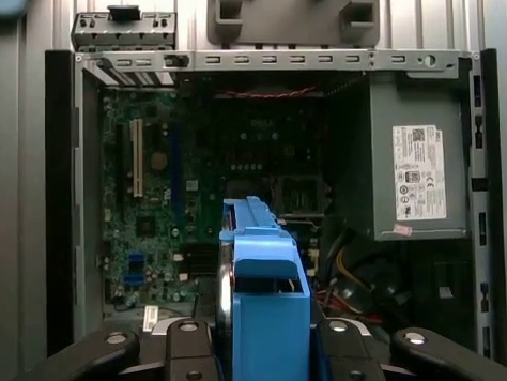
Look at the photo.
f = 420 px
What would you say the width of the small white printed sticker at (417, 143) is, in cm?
I'd put it at 4.2cm.
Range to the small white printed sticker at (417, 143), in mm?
Around 347mm.
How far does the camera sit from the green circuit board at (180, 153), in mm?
The depth is 474mm.
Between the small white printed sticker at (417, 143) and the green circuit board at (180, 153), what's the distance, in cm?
Estimated: 24.6cm.
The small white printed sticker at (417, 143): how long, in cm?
7.7cm, roughly.
